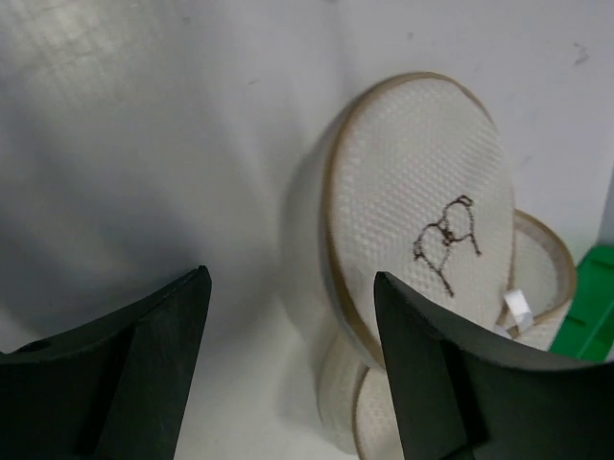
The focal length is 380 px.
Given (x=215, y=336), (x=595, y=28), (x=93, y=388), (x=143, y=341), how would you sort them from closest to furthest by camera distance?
(x=93, y=388) → (x=143, y=341) → (x=215, y=336) → (x=595, y=28)

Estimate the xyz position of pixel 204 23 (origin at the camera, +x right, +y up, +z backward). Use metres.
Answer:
(-0.033, 0.068, -0.121)

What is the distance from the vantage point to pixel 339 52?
15.7 cm

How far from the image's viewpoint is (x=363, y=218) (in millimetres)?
162

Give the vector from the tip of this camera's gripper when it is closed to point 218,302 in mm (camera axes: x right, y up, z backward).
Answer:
(-32, -12, -12)

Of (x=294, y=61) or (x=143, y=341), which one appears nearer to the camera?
(x=143, y=341)

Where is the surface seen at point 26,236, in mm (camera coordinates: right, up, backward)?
(-83, -1, -110)

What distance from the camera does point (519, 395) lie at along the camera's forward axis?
5.0 cm

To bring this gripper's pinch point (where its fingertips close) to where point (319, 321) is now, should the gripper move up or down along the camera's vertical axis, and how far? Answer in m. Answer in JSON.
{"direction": "down", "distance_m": 0.032}

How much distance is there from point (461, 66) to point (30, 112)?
0.681ft

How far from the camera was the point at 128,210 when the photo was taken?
125 mm

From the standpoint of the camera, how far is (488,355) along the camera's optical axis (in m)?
0.068

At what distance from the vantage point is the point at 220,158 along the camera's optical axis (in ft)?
0.458

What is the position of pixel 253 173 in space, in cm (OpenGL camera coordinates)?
(-2.1, 2.3, -15.1)

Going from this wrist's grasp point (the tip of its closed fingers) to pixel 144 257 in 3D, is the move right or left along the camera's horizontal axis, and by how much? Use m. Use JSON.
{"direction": "left", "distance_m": 0.052}

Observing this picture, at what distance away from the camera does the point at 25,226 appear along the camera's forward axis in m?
0.109

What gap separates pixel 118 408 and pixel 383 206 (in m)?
0.126

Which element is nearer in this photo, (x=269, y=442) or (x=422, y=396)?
(x=422, y=396)

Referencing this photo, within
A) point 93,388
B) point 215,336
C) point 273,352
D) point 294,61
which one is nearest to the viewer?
point 93,388

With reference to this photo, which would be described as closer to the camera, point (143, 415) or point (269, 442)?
point (143, 415)

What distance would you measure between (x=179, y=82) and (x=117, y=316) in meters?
0.076

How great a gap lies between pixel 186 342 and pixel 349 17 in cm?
14.1

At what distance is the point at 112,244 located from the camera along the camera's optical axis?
12.6 centimetres

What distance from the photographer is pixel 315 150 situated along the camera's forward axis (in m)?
0.166

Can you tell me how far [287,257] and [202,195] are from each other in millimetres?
54

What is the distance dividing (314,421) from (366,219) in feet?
0.485

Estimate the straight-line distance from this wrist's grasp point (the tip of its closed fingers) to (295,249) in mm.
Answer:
31
